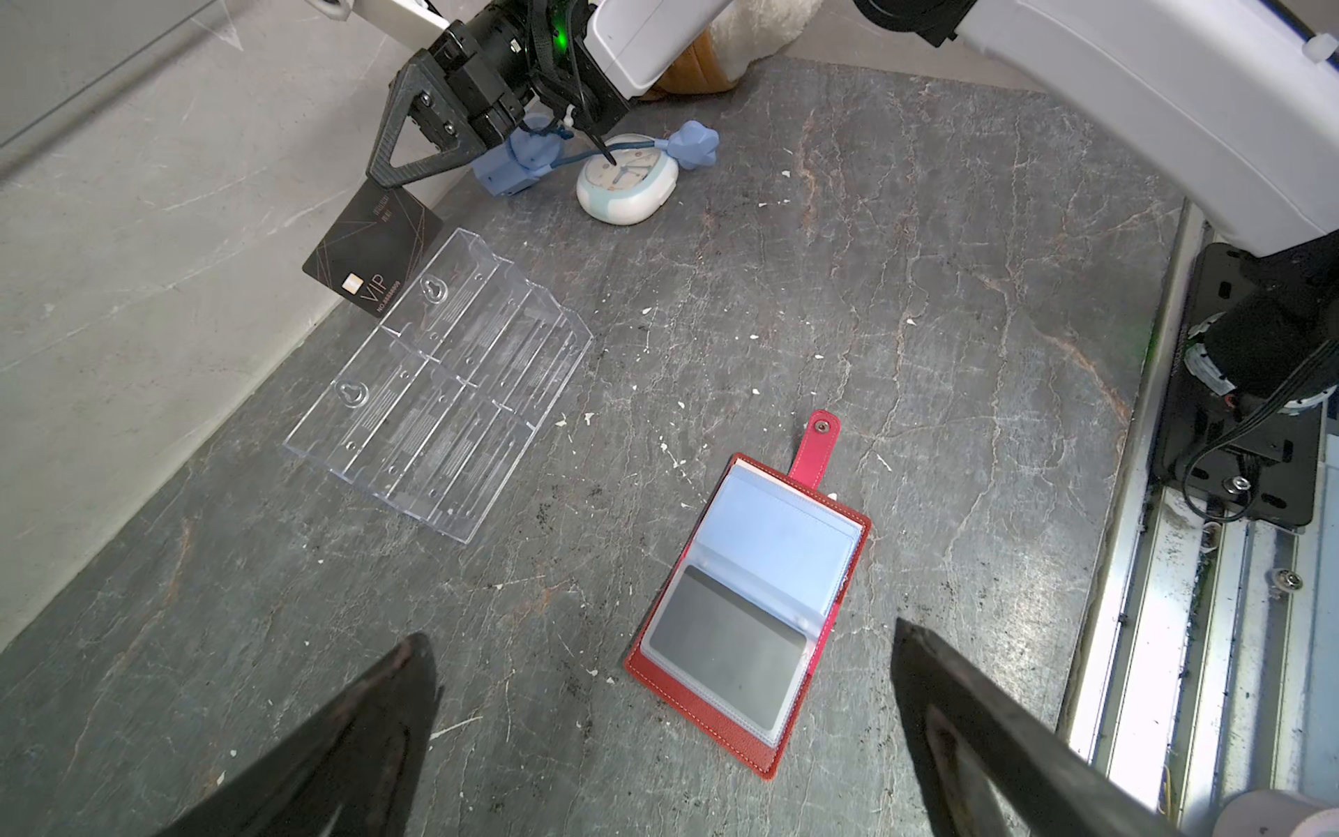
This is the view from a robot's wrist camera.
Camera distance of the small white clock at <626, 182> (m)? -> 0.486 metres
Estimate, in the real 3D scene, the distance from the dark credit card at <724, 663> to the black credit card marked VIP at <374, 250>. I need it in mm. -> 351 millimetres
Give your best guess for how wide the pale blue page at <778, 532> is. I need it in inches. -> 2.3 inches
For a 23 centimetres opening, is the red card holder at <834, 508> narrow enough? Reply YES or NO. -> YES
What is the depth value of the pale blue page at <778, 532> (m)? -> 0.320 metres
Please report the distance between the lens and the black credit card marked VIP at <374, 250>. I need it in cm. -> 32.9 centimetres
